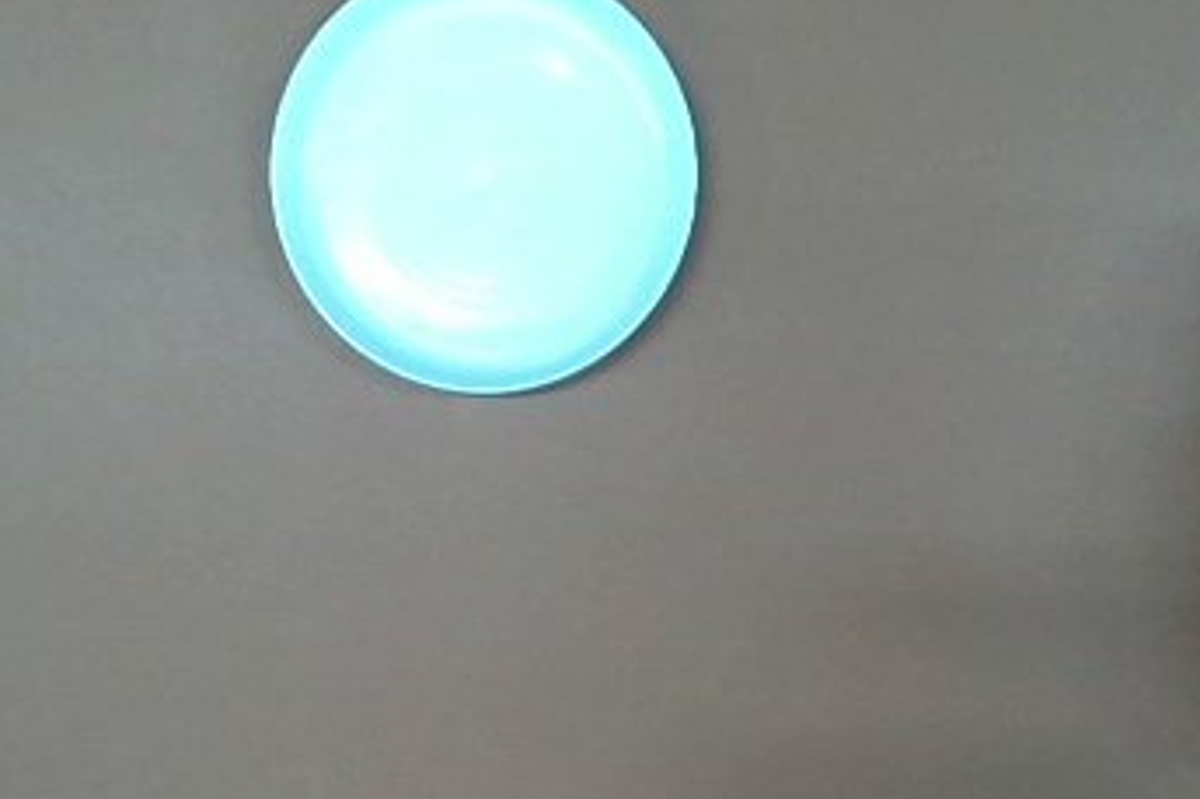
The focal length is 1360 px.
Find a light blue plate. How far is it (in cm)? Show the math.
Location: (483, 151)
Opposite edges: (270, 174), (695, 174)
Size in the image = 695 − 270 = 425 px
Real size ≈ 18.5 cm
Depth = focal length × real size ÷ size in the image = 1360 × 18.5 ÷ 425 = 59.2 cm
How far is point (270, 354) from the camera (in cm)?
61.2
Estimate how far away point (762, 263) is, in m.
0.605
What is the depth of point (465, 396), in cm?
61.4
